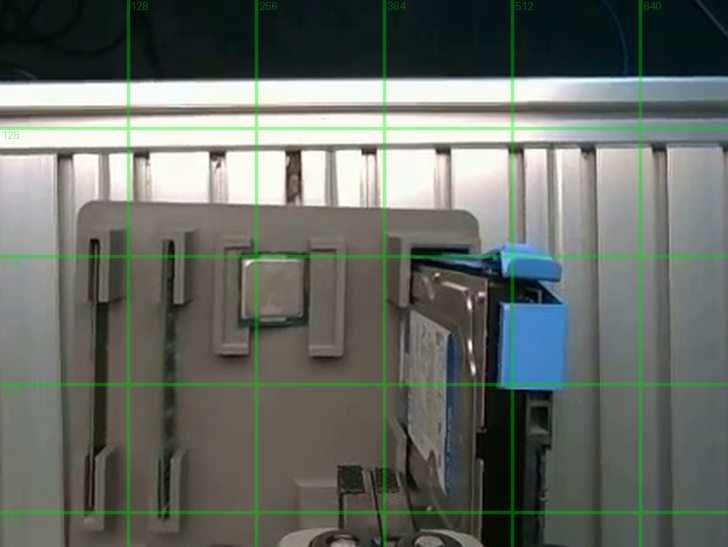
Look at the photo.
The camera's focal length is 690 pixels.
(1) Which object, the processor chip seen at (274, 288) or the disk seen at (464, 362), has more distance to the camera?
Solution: The processor chip.
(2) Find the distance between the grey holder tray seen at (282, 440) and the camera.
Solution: About 35.8cm.
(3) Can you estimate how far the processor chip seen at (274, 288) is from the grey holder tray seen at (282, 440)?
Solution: About 8.0cm.
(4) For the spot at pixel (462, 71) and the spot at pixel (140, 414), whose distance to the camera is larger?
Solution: The spot at pixel (462, 71).
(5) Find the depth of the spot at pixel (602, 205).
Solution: About 37.6cm.
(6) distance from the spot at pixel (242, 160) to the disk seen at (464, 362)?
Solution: About 18.4cm.
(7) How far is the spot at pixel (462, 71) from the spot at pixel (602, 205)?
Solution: About 88.8cm.
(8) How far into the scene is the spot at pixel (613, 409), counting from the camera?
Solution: About 38.2cm.
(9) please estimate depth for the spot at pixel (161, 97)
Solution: About 35.1cm.
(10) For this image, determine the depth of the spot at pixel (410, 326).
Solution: About 33.0cm.
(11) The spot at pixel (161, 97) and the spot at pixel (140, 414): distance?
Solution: About 16.5cm.
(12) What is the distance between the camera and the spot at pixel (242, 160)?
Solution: About 35.8cm.
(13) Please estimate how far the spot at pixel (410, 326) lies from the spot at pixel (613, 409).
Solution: About 13.4cm.
